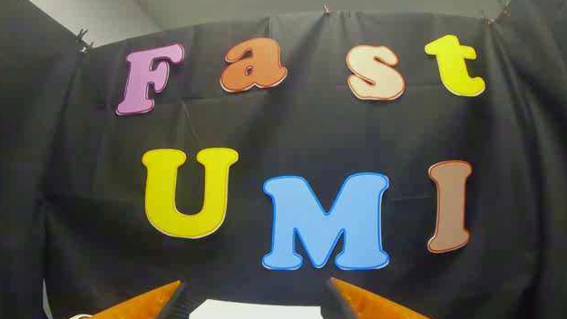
How much further from the camera does the surface at [201, 4] appear to be than the surface at [11, 198] (cm)? Number only. 126.2
Estimate depth: the surface at [169, 258]. In cm, please. Number only. 76.0
What's the distance from my viewpoint to the surface at [24, 184] (cm)? Number only. 70.0
Between the surface at [11, 198] and the surface at [201, 4], how far is it (cm)? Number only. 196.9
Tell me the distance from the viewpoint to the surface at [235, 188]. In cm, please. Number only. 80.1
